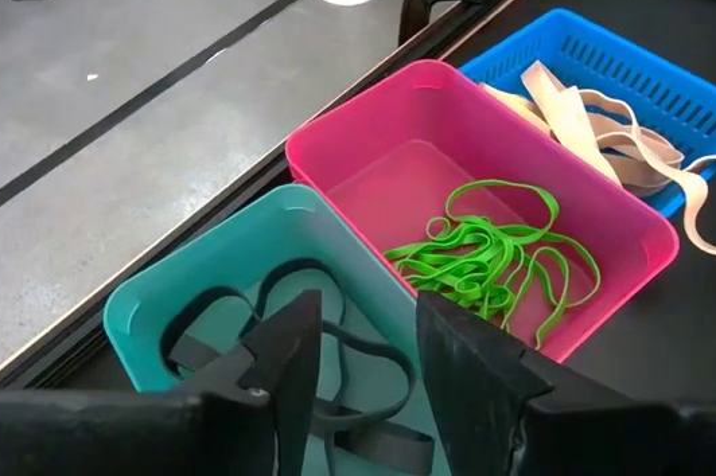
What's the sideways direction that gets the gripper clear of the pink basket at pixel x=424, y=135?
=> left
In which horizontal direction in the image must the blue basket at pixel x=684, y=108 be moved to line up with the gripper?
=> left
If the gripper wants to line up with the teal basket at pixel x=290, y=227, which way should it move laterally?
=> left
